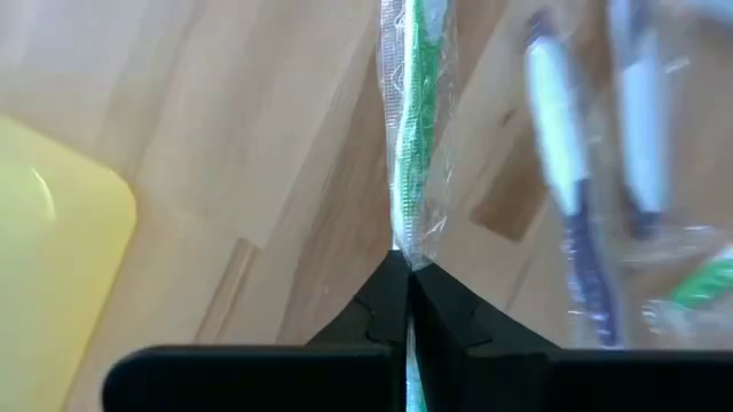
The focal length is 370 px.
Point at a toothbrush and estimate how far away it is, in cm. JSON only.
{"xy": [553, 98], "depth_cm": 12.6}
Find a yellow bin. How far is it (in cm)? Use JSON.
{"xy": [67, 200], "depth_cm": 14.7}
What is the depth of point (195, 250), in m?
0.147
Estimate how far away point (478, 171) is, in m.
0.134
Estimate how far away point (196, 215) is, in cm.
14.6
